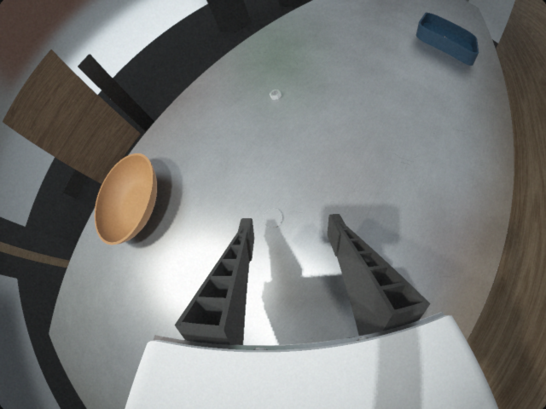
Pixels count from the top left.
point [68, 129] distance from lens	1035 millimetres
point-to-point distance point [83, 99]–the nut at [275, 95]	1810 millimetres
point [217, 75] camera range	299 millimetres
distance the tray at [444, 43] to point [392, 175]	338 millimetres
camera-to-tray at [444, 43] distance	214 millimetres
the nut at [275, 95] depth (from camera)	243 millimetres
the bowl at [125, 199] z distance from camera	248 millimetres
